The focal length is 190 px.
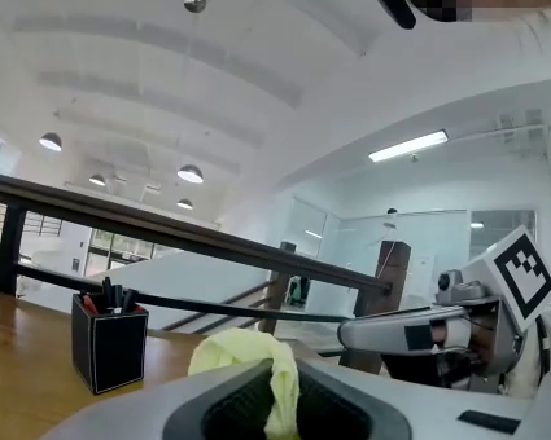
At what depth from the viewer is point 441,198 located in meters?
2.57

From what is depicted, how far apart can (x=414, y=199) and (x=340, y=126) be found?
2.05 meters

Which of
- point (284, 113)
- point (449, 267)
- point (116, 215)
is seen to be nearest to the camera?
point (116, 215)

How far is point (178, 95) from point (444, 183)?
4.89 metres

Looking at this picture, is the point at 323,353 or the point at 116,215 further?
the point at 323,353

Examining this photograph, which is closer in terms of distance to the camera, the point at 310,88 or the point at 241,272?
the point at 241,272

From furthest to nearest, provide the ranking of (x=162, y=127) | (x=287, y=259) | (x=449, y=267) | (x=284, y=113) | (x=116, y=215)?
(x=162, y=127) > (x=284, y=113) > (x=449, y=267) > (x=287, y=259) > (x=116, y=215)

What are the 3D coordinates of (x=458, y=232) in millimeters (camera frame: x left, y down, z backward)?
(-2651, 48, -2228)

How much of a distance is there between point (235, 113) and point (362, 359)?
14.244 feet

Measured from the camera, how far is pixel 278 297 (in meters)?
2.24

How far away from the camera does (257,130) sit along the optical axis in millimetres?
4171

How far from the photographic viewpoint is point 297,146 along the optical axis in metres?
2.79

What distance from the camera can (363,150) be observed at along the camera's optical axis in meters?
1.83

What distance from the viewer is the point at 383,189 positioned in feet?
11.90

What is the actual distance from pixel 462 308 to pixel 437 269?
3203 mm

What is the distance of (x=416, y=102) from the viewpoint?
1215 millimetres

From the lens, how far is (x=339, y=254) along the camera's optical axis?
13.733 feet

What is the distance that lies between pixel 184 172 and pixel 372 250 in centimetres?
388.3

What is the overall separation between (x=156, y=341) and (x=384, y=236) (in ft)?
12.39

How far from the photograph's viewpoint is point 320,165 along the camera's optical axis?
227.8 cm

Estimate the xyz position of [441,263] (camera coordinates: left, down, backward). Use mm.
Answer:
(-2444, 531, -2296)

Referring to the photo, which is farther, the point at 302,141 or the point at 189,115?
the point at 189,115

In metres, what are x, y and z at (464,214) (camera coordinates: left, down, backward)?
(-2.755, -0.231, -2.220)
